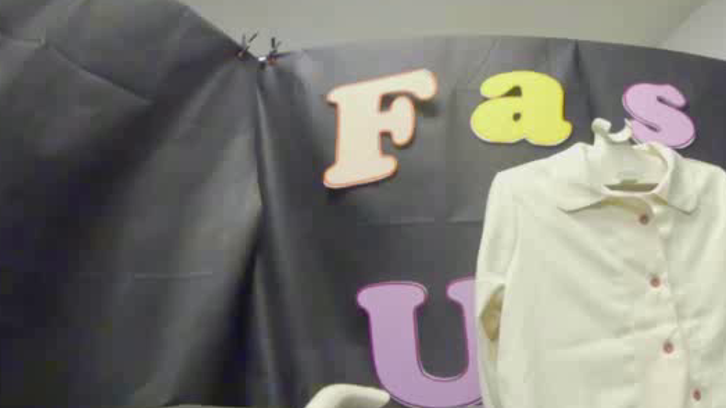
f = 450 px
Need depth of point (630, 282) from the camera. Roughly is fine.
540 millimetres from the camera.
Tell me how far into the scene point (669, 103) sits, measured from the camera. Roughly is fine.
Looks like 1039 millimetres.
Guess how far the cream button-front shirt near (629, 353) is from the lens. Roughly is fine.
Around 489 millimetres.
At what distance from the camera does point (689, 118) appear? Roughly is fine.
Maybe 1008 millimetres.
